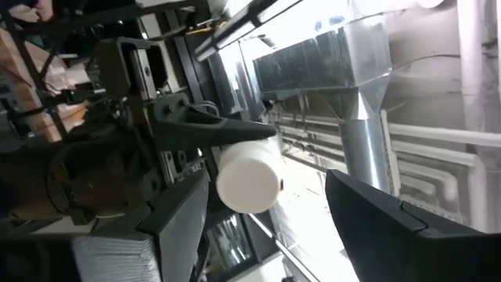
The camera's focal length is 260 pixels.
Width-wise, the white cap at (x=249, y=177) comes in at 0.03 meters.
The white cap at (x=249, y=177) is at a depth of 0.14 meters.
